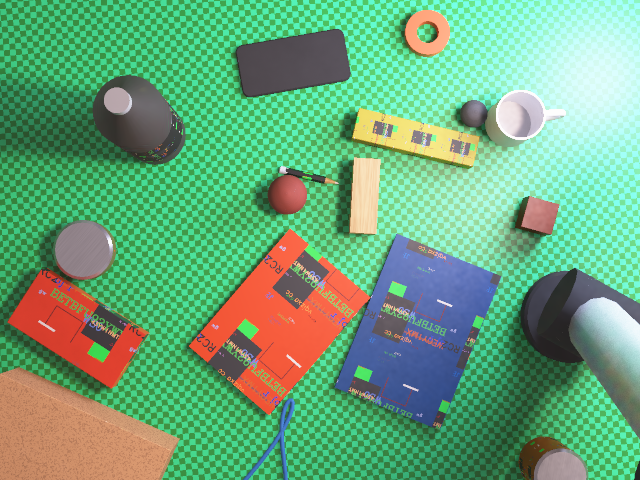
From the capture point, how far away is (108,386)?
1.47 m

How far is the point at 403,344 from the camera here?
150.7cm

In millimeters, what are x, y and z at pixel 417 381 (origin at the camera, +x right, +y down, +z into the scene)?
(141, 204, 1506)

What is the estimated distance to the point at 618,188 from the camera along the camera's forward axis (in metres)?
1.53

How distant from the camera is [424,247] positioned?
151.1cm

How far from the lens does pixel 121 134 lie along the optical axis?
49.89 inches

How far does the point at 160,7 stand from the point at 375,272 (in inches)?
19.63

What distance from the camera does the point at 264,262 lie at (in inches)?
59.15

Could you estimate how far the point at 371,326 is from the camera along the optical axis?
4.945 feet

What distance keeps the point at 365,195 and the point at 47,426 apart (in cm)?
54.0

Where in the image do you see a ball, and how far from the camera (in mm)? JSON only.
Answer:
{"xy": [287, 194], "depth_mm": 1465}

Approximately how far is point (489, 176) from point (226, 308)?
428 mm

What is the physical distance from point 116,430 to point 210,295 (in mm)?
236

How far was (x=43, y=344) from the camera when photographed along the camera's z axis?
147.4 centimetres

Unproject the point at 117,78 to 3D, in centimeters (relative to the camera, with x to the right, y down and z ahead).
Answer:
(-24.9, -19.8, 128.3)
